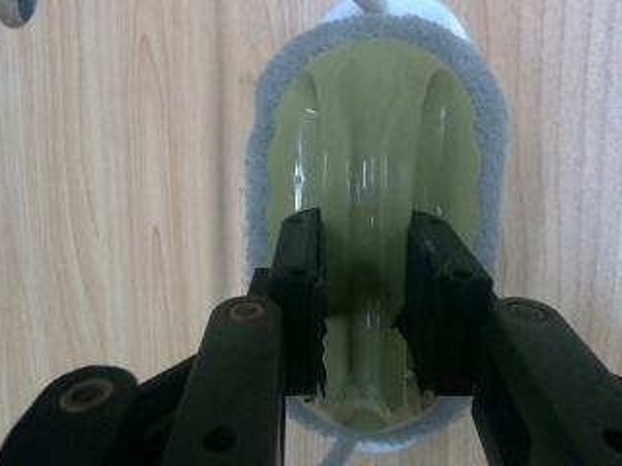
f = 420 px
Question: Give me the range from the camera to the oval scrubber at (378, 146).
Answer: roughly 9.6 cm

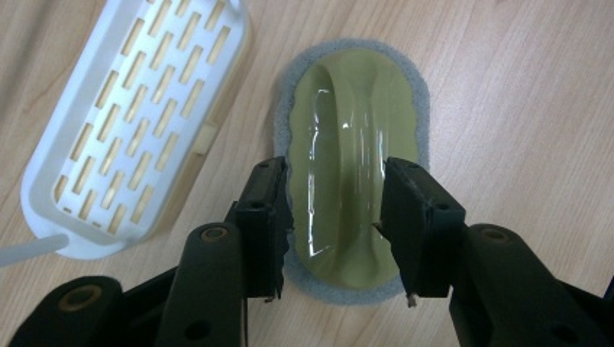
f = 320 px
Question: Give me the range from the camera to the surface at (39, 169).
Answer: roughly 16.2 cm

